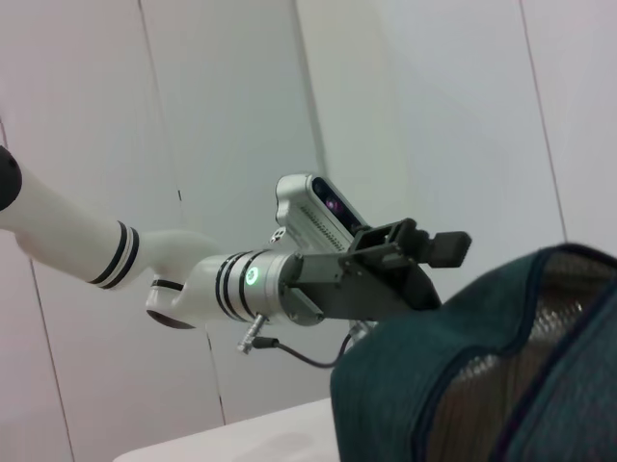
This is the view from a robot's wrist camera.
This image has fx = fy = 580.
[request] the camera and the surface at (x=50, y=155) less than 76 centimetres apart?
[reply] No
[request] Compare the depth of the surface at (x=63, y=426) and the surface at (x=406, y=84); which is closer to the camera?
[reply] The surface at (x=406, y=84)
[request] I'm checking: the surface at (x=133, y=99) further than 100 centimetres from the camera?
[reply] Yes
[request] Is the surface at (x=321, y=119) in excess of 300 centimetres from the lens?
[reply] No
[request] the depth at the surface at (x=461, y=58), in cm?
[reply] Approx. 83 centimetres
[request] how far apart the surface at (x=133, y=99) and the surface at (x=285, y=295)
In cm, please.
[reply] Approx. 104 centimetres
